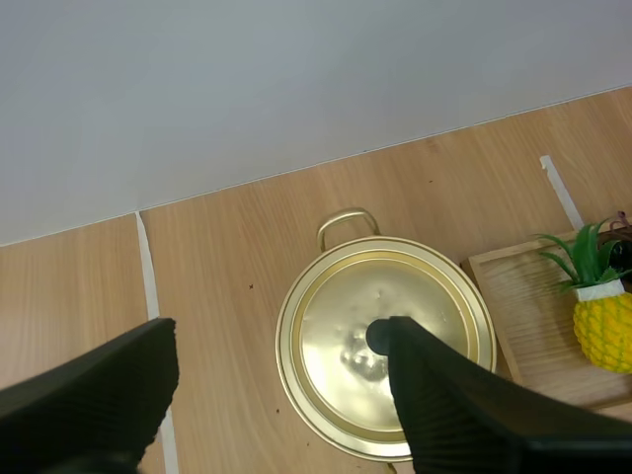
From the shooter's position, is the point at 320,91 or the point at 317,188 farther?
the point at 317,188

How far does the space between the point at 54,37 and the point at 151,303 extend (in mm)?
262

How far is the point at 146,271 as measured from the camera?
413mm

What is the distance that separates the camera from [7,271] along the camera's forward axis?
0.426 m

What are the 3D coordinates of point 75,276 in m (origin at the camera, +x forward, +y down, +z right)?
(0.418, 0.045, -0.272)

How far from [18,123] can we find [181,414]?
281 millimetres

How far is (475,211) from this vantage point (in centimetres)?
40.8

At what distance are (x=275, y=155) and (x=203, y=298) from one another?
6.55 inches

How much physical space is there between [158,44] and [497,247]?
34.9 cm

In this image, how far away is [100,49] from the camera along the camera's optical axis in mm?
234

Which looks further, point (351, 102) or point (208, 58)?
point (351, 102)

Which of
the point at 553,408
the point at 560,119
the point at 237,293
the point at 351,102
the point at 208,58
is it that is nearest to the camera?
the point at 553,408

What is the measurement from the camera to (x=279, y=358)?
11.76 inches

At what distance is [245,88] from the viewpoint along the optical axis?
297mm

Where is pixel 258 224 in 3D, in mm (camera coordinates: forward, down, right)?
(421, -12, -71)

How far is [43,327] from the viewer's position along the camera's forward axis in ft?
1.321

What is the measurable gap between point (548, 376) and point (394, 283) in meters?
0.173

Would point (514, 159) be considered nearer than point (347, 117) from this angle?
No

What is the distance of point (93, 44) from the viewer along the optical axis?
0.753 feet

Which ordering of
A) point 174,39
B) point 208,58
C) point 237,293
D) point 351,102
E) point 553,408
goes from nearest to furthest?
point 553,408 → point 174,39 → point 208,58 → point 351,102 → point 237,293

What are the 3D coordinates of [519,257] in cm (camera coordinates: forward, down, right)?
(38.1, 2.1, 19.6)

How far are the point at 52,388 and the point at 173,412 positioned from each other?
0.344 m

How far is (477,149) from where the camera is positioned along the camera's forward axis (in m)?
0.431
